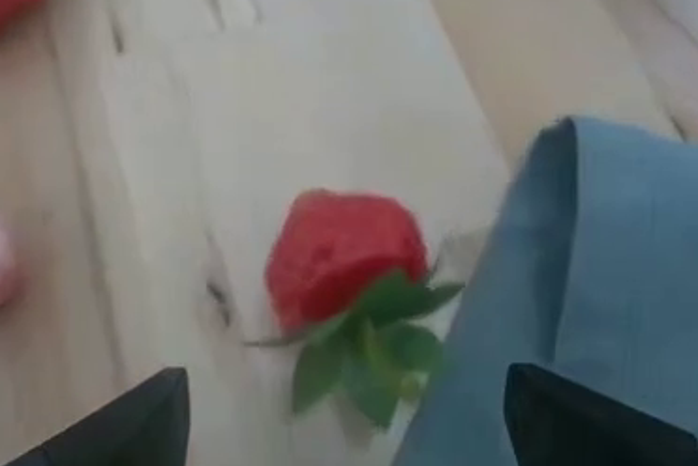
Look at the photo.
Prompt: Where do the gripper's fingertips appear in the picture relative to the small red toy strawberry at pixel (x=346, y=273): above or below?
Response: In the picture, the gripper's fingertips are below the small red toy strawberry at pixel (x=346, y=273).

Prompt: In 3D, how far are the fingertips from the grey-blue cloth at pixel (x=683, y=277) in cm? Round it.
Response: The distance from the fingertips to the grey-blue cloth is 7 cm.

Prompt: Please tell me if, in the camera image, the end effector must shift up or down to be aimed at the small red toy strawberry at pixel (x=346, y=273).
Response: Seen from the hand camera, aiming at the small red toy strawberry at pixel (x=346, y=273) calls for a shift up.

